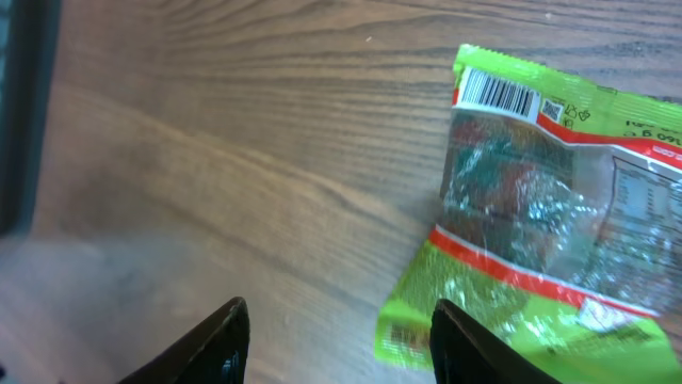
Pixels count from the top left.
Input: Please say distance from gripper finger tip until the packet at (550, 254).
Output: The fingertips are 115 millimeters from the packet at (550, 254).
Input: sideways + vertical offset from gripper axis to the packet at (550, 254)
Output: Aligning the claw with the packet at (550, 254) in the gripper's frame takes 96 millimeters to the right and 20 millimeters down.
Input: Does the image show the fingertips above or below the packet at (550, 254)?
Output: The fingertips appear below the packet at (550, 254) in the image.
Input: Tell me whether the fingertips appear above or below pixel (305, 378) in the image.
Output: In the image, the fingertips are above pixel (305, 378).
